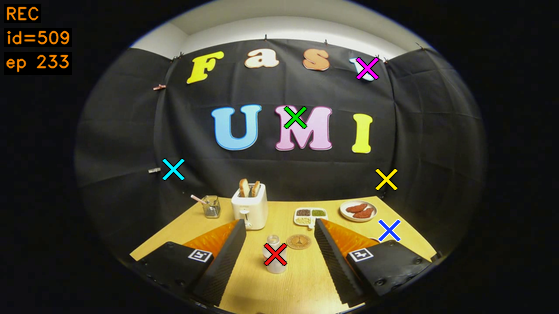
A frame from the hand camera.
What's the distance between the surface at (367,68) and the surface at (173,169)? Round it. 172 centimetres
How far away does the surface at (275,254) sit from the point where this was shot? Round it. 27 centimetres
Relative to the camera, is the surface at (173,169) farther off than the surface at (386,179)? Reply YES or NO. NO
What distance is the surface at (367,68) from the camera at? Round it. 74 centimetres
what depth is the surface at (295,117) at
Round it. 79 centimetres
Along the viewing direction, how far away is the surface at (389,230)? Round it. 40 centimetres
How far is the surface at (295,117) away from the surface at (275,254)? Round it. 76 centimetres
